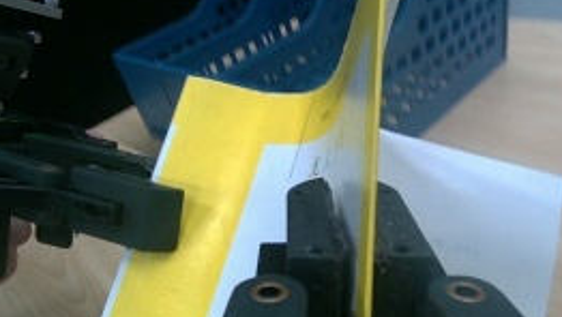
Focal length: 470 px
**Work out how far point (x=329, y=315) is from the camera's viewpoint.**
7.6 centimeters

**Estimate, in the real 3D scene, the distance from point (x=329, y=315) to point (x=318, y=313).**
0.2 centimeters

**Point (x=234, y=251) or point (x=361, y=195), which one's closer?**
point (x=361, y=195)

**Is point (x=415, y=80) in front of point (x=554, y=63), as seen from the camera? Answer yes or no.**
yes

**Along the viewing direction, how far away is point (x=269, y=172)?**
17.4 centimeters

